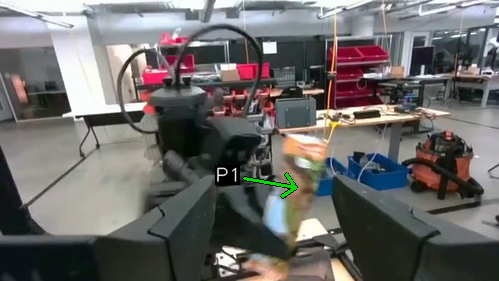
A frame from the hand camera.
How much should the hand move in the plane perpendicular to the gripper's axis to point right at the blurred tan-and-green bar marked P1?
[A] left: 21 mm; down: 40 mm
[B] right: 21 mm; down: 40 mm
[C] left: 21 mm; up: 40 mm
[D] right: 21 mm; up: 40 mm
B
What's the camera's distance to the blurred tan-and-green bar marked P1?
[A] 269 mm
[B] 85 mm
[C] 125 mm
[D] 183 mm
D
